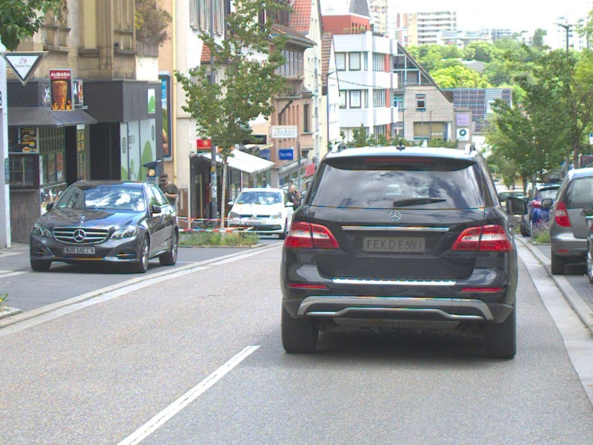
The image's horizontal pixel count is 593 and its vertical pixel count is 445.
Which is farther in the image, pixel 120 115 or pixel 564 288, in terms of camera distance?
pixel 120 115

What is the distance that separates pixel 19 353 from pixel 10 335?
2113mm

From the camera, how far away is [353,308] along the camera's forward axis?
548 inches

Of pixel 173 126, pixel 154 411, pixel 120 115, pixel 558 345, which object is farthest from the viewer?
pixel 173 126

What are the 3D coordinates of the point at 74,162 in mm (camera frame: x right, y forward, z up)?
(-5033, 41044, 1343)

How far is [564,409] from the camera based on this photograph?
1224 cm

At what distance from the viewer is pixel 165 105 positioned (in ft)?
170

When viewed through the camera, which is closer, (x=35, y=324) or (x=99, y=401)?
(x=99, y=401)

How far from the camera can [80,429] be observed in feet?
36.2

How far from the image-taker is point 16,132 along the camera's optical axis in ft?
120

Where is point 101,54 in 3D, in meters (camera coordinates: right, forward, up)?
(-4.72, 43.82, 4.04)

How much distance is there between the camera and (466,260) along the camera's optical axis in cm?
1389

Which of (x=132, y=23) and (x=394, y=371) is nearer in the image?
(x=394, y=371)

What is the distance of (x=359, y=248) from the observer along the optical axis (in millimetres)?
13923

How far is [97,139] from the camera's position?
142 ft

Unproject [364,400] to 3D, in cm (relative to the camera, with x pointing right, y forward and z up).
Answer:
(46, 1239, -120)

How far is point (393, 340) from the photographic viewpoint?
14421 mm

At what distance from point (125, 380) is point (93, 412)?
1.67m

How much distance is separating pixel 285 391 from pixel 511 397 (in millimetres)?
1627

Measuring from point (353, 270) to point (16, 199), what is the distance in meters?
23.5

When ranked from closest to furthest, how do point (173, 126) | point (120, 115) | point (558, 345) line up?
point (558, 345), point (120, 115), point (173, 126)

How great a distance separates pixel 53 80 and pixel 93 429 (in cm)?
2902

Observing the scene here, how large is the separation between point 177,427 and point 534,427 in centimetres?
220
